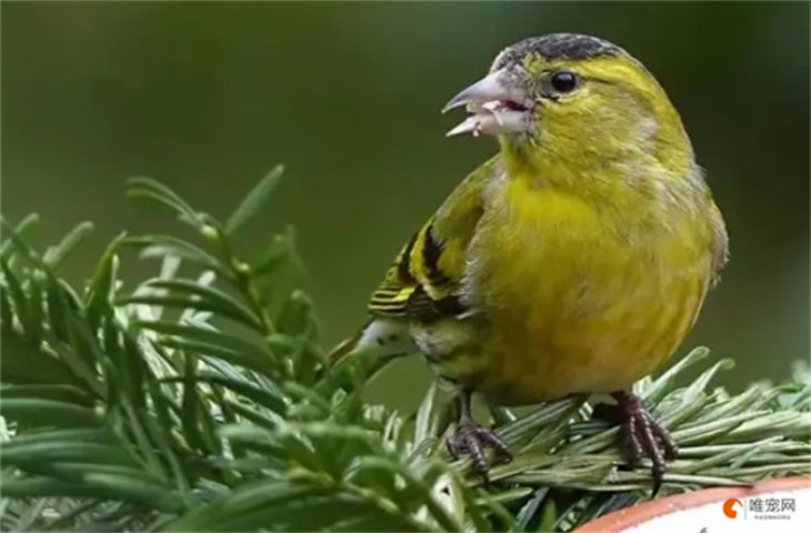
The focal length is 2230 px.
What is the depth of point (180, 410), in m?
0.249
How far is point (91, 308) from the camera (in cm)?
24.7
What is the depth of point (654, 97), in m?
0.349
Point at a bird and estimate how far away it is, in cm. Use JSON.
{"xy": [559, 247], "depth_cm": 33.3}
